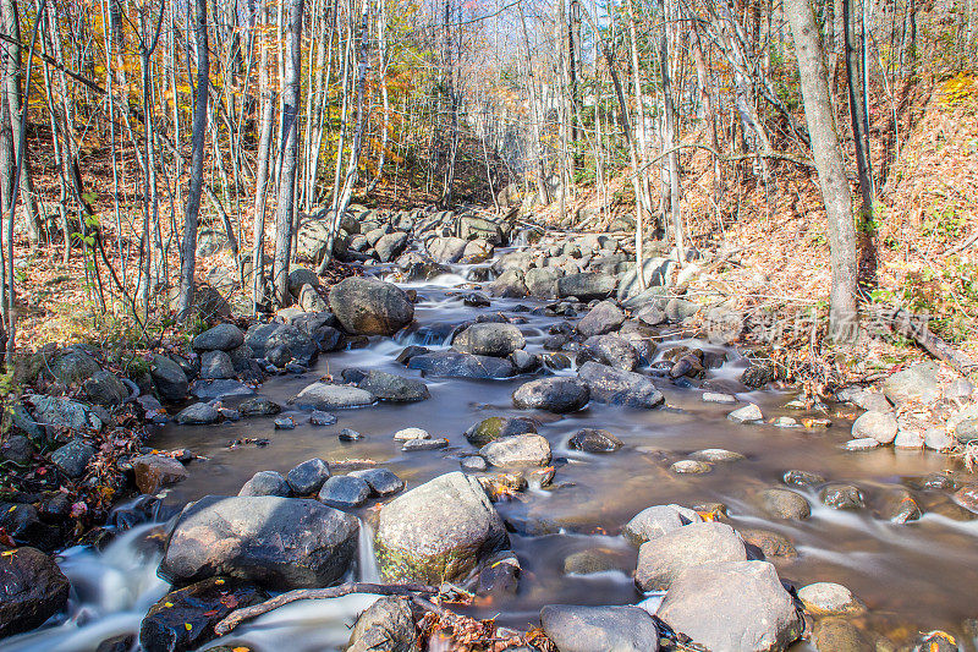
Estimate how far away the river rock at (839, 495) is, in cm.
489.5
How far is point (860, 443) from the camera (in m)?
5.945
